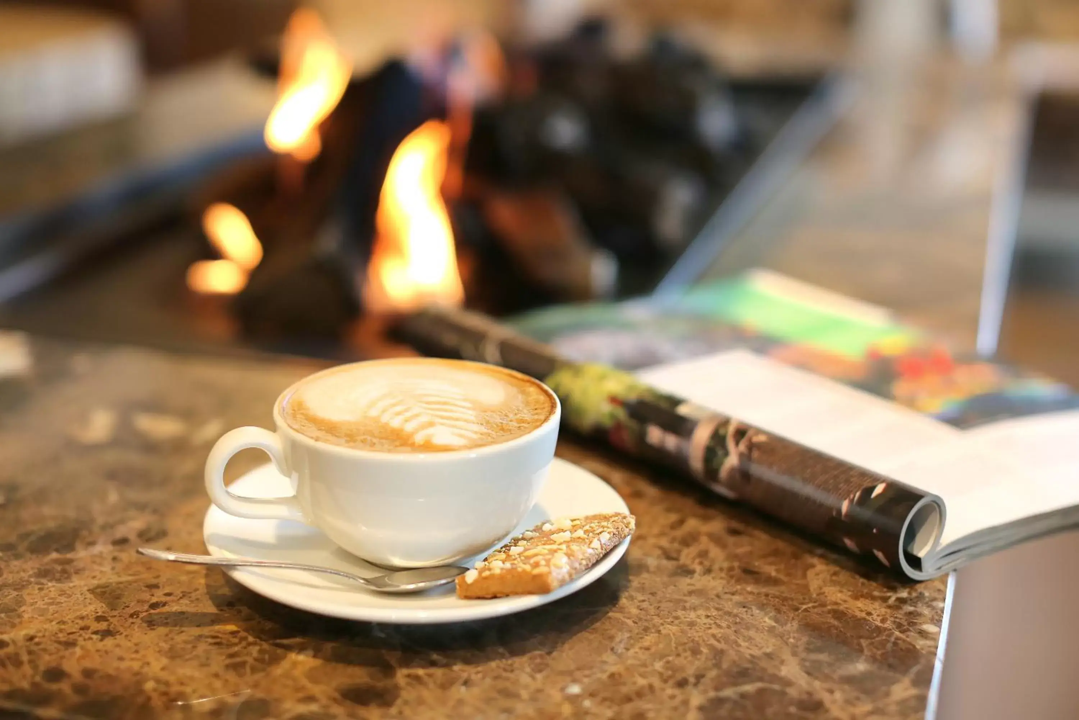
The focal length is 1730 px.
the metal teaspoon at (372, 583) camera distance (cm): 60.3
the white coffee cup at (394, 490) camera distance (cm): 59.2
the rolled magazine page at (707, 446) camera distance (cm): 69.7
the biscotti cookie at (546, 556) camera distance (cm): 59.9
the white saucer at (368, 603) camera distance (cm): 59.4
the surface at (409, 521) camera distance (cm): 59.7
depth to the surface at (864, 574) (cm): 65.4
the surface at (146, 504) range from camera (cm): 70.9
